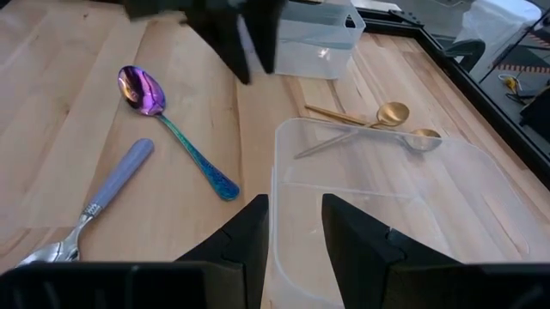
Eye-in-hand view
**Question:** Which side of the photo, bottom or top, should a crop start from so that the iridescent spoon at column 142, row 93 disappears before the teal handle at column 226, row 188? Answer in JSON.
**Answer:** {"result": "top"}

**Question:** For someone standing across from the camera and looking straight back at it, is the teal handle at column 226, row 188 to the right or left of the lavender handle at column 142, row 148? Answer in JSON.
**Answer:** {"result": "left"}

**Question:** If someone crossed the teal handle at column 226, row 188 over to the gripper's opposite side, would it move left or right as seen by the camera? Answer in JSON.
**Answer:** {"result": "right"}

**Question:** Mirror this picture across its vertical midline: is the lavender handle at column 142, row 148 now right or left of centre? Answer in JSON.
**Answer:** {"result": "right"}

**Question:** Which side of centre would the iridescent spoon at column 142, row 93 appear on in a copy of this photo wrongly mirrored left-to-right once, left or right? Answer in JSON.
**Answer:** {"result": "right"}

**Question:** Suppose another picture is butted against this photo's left edge. Is the iridescent spoon at column 142, row 93 nearer that shared border than the opposite edge? Answer in JSON.
**Answer:** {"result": "yes"}

